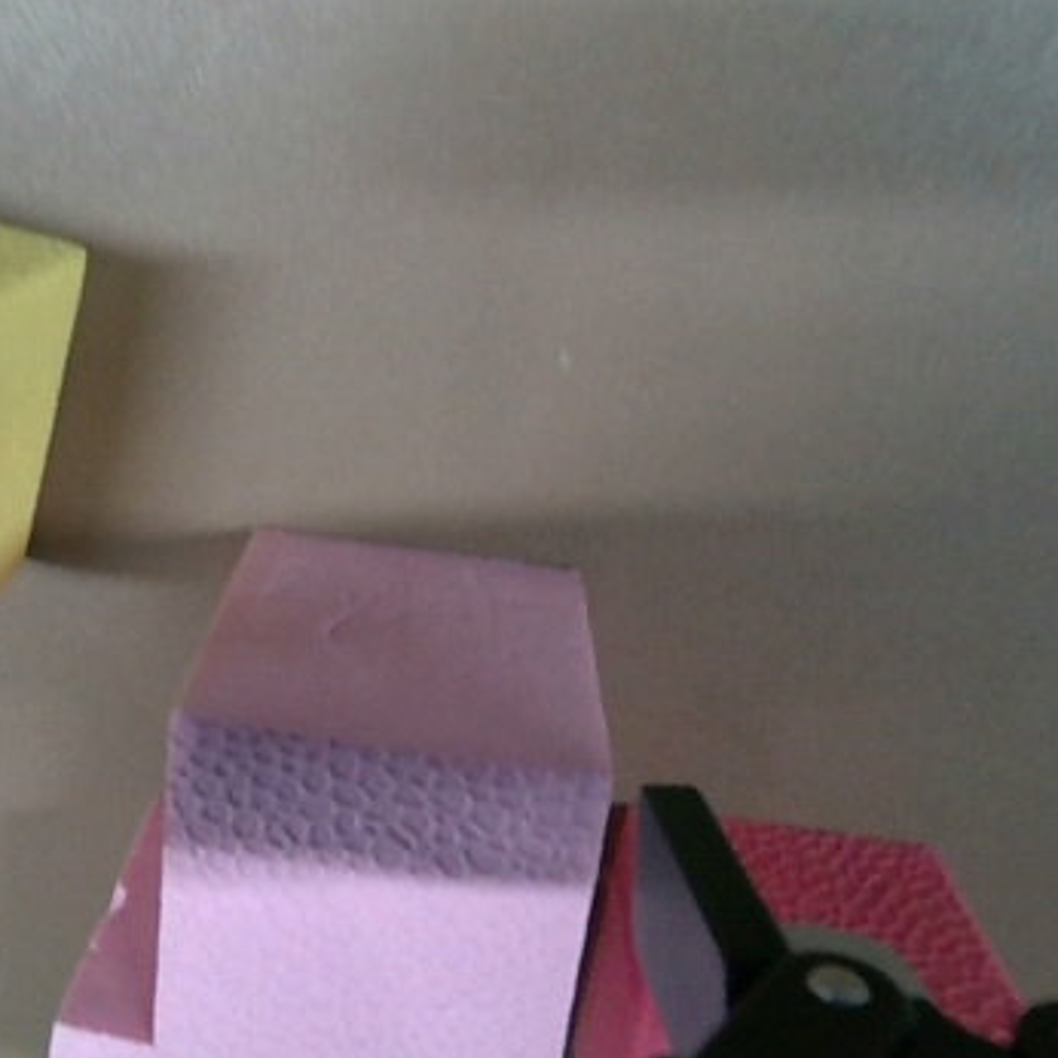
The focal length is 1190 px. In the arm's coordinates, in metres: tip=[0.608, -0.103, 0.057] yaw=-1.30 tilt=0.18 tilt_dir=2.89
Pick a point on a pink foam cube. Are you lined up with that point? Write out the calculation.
Pink foam cube: pixel (386, 860)
Spot straight below the gripper: (290, 846)
Gap right in the picture ≈ 0.013 m
Gap up in the picture ≈ -0.001 m
Picture right, in the arm's axes = (cos(yaw), sin(yaw)) = (cos(-1.30), sin(-1.30)) = (0.267, -0.964)
Picture up, in the arm's axes = (-sin(yaw), cos(yaw)) = (0.964, 0.267)
Move = gap right * picture right + gap up * picture up = 0.013 * (0.267, -0.964) + (-0.001) * (0.964, 0.267) = (0.003, -0.013) m
New position = tip + move = (0.608, -0.103) + (0.003, -0.013) = (0.611, -0.116) m
Distance to move = sqrt(0.003^2 + (-0.013)^2) = 0.013 m
Lined up (within 0.02 m)? 0.013 < 0.02, so yes
